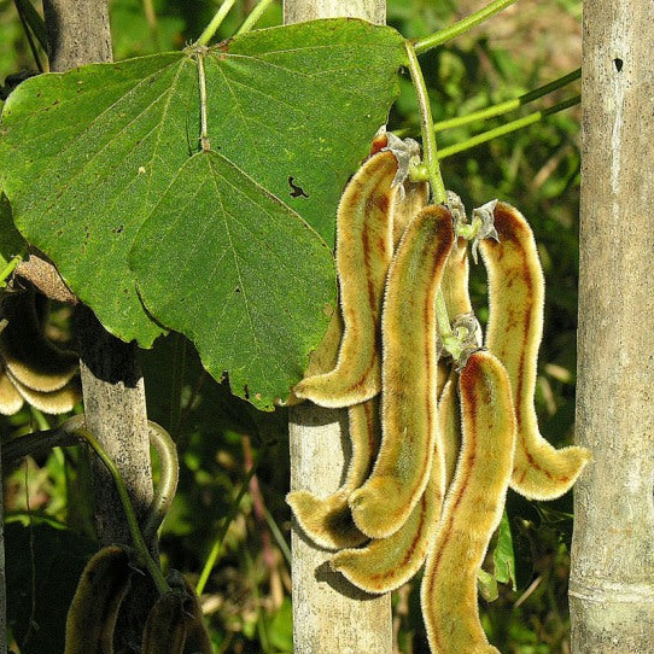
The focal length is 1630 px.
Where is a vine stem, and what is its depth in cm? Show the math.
Location: (434, 187)
Edges: (408, 42), (456, 361)
Size in pixels = √((456 - 408)² + (361 - 42)²) = 323 px
Actual size ≈ 7.7 cm
Depth = focal length × actual size / size in pixels = 1630 × 7.7 / 323 = 38.9 cm
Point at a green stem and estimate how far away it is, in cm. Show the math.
Location: (128, 513)
Edges: (83, 427), (164, 593)
Size in pixels = √((164 - 83)² + (593 - 427)²) = 185 px
Actual size ≈ 4.9 cm
Depth = focal length × actual size / size in pixels = 1630 × 4.9 / 185 = 43.2 cm
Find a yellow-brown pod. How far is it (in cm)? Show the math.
Location: (408, 377)
Edges: (386, 536), (432, 205)
Size in pixels = √((432 - 386)² + (536 - 205)²) = 334 px
Actual size ≈ 7.9 cm
Depth = focal length × actual size / size in pixels = 1630 × 7.9 / 334 = 38.6 cm
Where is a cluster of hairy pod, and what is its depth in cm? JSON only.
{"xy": [427, 401], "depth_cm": 38.5}
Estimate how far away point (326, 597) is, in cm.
43.6
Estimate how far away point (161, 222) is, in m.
0.398
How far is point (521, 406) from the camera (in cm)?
40.3
